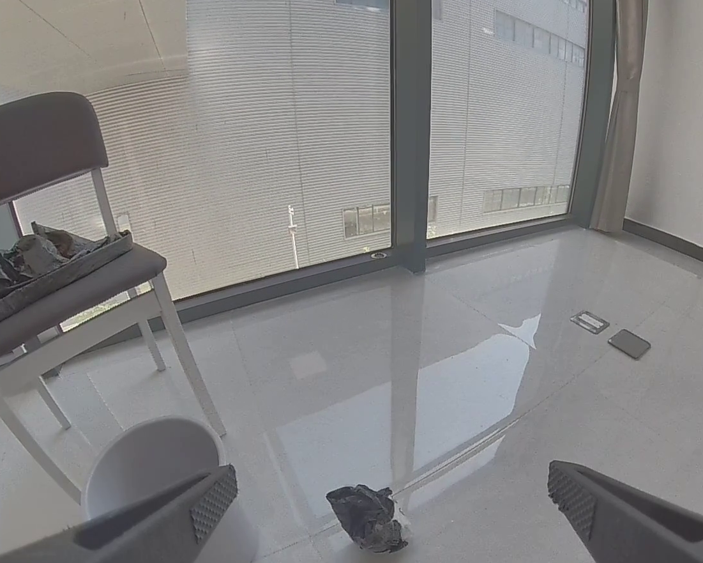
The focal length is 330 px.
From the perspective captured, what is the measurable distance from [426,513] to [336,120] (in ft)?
4.171

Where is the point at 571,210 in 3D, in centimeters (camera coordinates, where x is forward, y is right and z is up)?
(203.2, 156.2, 53.4)

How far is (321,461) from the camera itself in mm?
641

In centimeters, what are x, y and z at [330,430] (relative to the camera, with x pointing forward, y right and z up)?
(71.6, -5.4, -34.0)

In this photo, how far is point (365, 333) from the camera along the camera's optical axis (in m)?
1.044

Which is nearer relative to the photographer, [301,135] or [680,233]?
[301,135]

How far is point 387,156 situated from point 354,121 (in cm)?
20.9

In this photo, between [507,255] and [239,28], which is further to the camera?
[507,255]

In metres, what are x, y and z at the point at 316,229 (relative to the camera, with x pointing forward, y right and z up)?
(1.351, -0.145, 0.212)

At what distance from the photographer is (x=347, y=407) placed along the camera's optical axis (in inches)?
30.47

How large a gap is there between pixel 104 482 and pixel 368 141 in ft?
4.358

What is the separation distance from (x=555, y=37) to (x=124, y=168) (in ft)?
7.236

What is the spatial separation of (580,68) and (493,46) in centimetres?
86.0

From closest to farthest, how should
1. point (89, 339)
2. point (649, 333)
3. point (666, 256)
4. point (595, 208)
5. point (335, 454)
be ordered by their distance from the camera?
point (89, 339) < point (335, 454) < point (649, 333) < point (666, 256) < point (595, 208)

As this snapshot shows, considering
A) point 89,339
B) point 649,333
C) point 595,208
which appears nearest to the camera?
point 89,339

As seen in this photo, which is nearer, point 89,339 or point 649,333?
point 89,339

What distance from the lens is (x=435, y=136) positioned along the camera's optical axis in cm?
138.7

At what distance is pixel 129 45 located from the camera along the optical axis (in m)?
0.814

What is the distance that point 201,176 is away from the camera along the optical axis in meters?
1.088

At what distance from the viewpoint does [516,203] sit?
1.790 metres

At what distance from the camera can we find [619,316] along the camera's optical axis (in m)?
1.009

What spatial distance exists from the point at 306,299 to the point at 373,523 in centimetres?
91.1

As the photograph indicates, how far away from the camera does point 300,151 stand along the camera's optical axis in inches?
47.29
